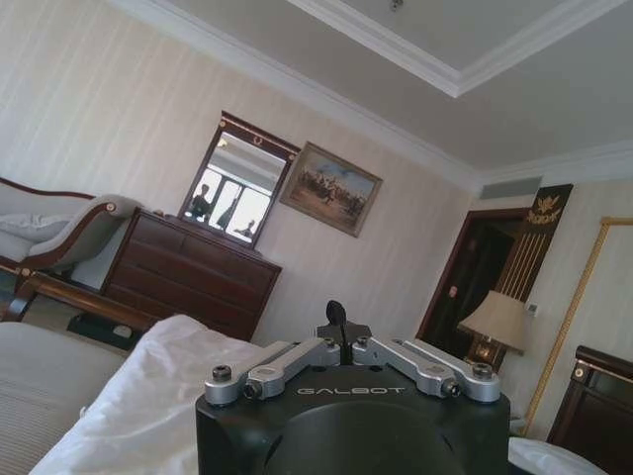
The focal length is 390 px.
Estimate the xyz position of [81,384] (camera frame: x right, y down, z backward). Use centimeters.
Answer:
(-67.8, 40.7, -111.1)

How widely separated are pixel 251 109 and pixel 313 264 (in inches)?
57.71

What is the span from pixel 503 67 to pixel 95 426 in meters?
2.533

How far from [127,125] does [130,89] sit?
287 mm

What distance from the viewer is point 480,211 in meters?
3.670

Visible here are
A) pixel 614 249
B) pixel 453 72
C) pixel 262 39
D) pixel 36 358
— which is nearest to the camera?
pixel 36 358

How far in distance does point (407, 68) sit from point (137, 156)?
2.195 metres

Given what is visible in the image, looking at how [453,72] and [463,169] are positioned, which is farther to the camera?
[463,169]

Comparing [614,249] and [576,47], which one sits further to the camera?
[614,249]

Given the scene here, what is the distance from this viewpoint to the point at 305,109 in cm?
348.2

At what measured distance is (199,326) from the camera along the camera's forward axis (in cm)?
146.1

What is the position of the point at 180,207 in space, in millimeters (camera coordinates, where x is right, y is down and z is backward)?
(-1140, -291, -3236)

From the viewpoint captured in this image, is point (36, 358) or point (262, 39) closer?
point (36, 358)

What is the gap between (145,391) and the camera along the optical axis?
2.786 ft

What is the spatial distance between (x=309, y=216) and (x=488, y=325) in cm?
174.8

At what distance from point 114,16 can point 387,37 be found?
7.147 ft

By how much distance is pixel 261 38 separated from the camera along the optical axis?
10.074ft

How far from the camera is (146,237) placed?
2796mm

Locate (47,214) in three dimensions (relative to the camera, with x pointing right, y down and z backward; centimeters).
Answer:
(-197.2, -20.5, -283.1)

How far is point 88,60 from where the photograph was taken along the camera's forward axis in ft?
9.986

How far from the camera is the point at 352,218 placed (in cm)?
362.4

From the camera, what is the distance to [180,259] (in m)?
2.858

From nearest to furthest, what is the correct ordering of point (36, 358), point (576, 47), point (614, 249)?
point (36, 358) < point (576, 47) < point (614, 249)
